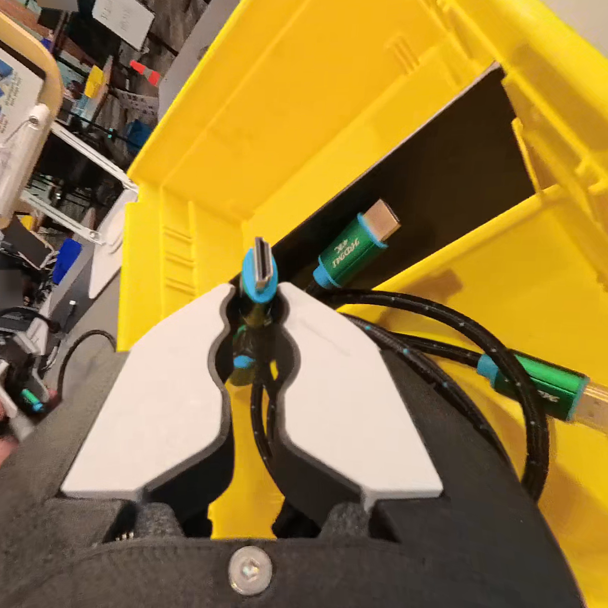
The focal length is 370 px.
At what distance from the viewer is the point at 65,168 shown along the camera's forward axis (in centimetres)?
358.9

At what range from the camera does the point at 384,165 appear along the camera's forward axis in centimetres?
13.8

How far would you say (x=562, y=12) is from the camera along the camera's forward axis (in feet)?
0.648

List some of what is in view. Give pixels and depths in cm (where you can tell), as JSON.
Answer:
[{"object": "green cable plug", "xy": [258, 268]}, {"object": "yellow bin", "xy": [295, 71], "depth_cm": 23.7}]

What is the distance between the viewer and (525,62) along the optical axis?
0.103m

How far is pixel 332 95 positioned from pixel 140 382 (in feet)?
0.782

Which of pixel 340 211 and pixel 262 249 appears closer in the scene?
pixel 262 249

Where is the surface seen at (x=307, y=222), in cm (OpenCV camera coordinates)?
(-0.1, -3.3, 15.3)

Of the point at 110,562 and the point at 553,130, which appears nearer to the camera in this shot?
the point at 110,562

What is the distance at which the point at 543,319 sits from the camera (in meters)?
0.164

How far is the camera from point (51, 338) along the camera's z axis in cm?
70.9

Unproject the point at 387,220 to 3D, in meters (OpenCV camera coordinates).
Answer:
(0.028, -0.030, 0.140)

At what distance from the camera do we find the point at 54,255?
2770 millimetres

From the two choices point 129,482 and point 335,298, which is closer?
point 129,482

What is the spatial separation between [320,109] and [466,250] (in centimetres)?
14.4

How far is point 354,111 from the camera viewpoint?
0.265 metres

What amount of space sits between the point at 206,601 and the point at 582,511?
147 millimetres

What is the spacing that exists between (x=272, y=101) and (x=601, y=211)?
0.205 meters
